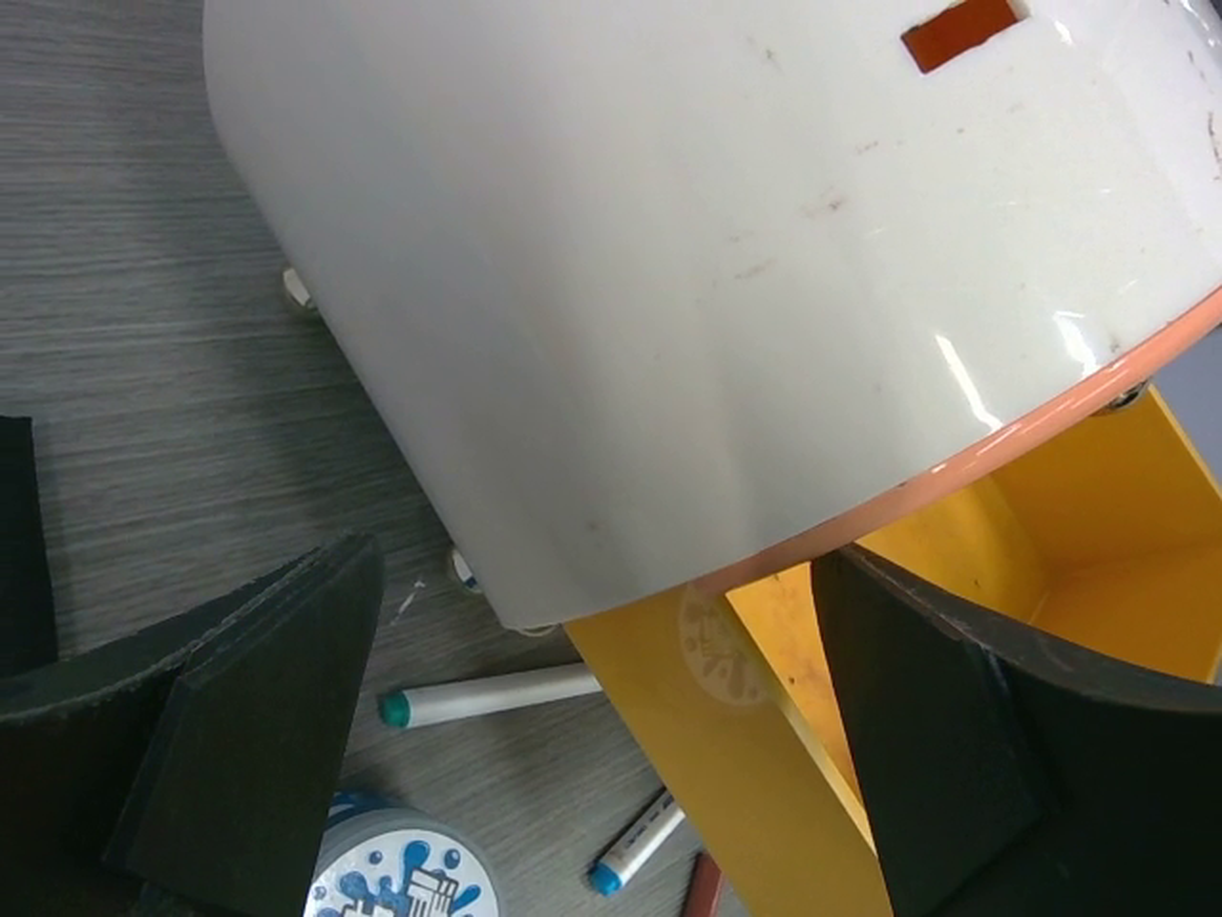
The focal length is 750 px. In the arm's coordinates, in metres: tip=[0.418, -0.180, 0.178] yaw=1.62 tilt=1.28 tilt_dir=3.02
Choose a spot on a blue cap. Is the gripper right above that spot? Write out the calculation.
Blue cap: pixel (604, 879)
Where the gripper would land: (596, 554)
Error right in the image ≈ 0.091 m
Error up in the image ≈ -0.086 m
Image right, in the arm's axes = (cos(yaw), sin(yaw)) = (cos(1.62), sin(1.62)) = (-0.049, 0.999)
Image up, in the arm's axes = (-sin(yaw), cos(yaw)) = (-0.999, -0.049)
Move = error right · image right + error up · image up = 0.091 · (-0.049, 0.999) + (-0.086) · (-0.999, -0.049) = (0.081, 0.095) m
Goal = tip + move = (0.418, -0.180) + (0.081, 0.095) = (0.499, -0.085) m
Distance to move = √(0.081² + 0.095²) = 0.125 m
Lined up (within 0.02 m)? 0.125 ≥ 0.02, so no
